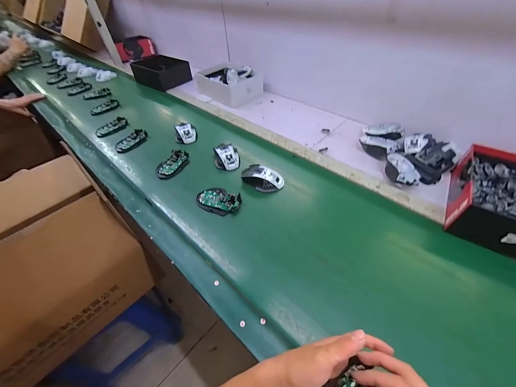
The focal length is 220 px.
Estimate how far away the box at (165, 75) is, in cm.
112.1
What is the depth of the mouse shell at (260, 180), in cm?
59.8
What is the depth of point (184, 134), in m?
0.741
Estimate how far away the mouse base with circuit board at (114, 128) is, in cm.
83.5
